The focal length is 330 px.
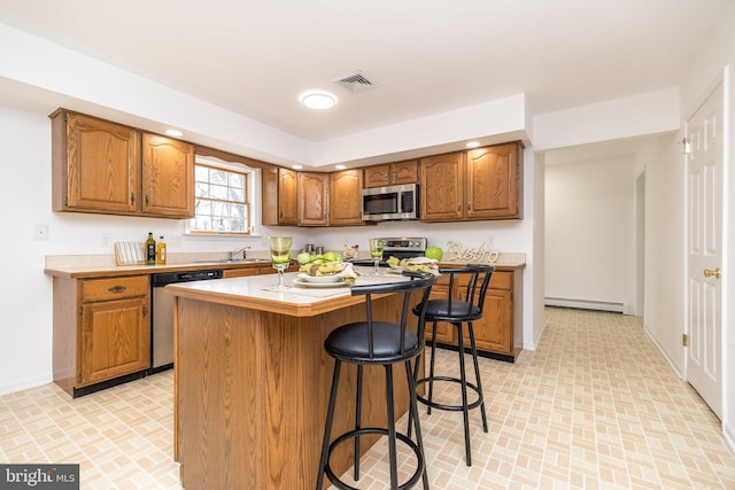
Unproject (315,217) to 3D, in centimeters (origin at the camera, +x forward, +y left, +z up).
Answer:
(459, 73, 38)

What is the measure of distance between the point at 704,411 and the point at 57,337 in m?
4.68

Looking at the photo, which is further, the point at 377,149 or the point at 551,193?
the point at 551,193

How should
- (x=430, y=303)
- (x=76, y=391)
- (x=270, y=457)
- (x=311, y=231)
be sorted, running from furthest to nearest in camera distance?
(x=311, y=231), (x=76, y=391), (x=430, y=303), (x=270, y=457)

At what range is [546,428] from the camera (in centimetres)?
197

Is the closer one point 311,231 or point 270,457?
point 270,457

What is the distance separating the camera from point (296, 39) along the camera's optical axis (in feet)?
7.18

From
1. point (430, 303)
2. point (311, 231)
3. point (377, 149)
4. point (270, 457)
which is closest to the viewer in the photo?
point (270, 457)

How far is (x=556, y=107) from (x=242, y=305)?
3543 mm

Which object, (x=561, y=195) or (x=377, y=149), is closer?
(x=377, y=149)

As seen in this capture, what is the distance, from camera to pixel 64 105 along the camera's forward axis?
94.4 inches

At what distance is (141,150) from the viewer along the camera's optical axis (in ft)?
9.45

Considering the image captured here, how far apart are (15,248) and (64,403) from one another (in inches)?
48.8

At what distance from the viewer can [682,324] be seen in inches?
105

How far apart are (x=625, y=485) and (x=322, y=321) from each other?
1569 mm

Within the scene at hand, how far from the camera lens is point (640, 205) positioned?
4754 mm

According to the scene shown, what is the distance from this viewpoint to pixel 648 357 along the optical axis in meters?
3.18

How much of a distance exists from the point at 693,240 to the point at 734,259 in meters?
0.75

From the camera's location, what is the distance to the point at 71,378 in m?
2.40

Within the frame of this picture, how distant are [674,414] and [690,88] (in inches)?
94.4

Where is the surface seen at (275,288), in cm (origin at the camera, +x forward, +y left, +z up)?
(139, 39, -18)

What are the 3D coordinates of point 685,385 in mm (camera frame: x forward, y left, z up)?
(2551, -2460, -1086)

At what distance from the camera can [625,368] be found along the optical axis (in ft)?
9.53
